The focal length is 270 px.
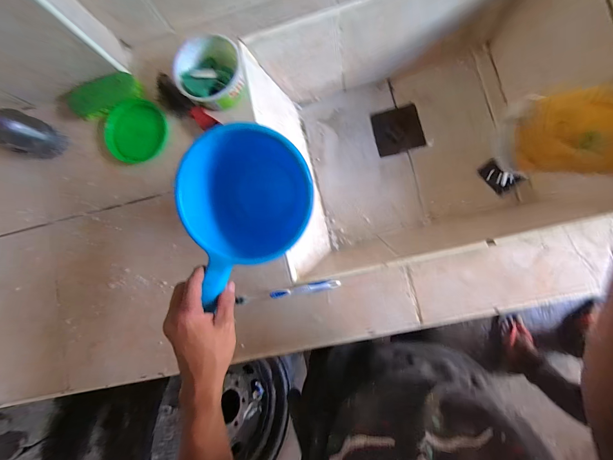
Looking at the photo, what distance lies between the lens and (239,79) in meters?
0.448

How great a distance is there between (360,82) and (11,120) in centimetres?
65.6

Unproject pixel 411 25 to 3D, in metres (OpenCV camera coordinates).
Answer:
(0.209, -0.406, 0.534)

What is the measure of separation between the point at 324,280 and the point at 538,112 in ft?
1.024

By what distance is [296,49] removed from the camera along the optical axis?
1.734ft

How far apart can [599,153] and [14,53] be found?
71.8cm

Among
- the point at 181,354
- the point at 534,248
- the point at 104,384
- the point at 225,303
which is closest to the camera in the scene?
the point at 181,354

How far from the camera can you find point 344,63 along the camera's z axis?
57.7cm

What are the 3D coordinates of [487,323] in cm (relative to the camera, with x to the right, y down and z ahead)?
(80.7, 41.5, 119.1)

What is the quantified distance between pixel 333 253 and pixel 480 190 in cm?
34.8

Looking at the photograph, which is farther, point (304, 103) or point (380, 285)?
point (304, 103)

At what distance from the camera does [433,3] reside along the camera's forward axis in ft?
1.644

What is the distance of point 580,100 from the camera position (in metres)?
0.187

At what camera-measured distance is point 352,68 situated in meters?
0.589

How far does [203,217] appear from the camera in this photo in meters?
0.320

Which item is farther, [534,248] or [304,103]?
[304,103]

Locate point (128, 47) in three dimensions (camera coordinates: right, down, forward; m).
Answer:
(-0.339, -0.348, 0.510)

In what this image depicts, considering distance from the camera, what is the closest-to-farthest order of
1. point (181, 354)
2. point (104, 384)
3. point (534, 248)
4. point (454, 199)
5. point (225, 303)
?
1. point (181, 354)
2. point (225, 303)
3. point (534, 248)
4. point (104, 384)
5. point (454, 199)

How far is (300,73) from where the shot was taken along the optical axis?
1.898ft

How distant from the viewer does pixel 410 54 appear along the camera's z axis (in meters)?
0.585

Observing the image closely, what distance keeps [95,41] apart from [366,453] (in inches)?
26.86

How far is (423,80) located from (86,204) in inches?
29.73

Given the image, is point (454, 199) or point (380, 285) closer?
point (380, 285)
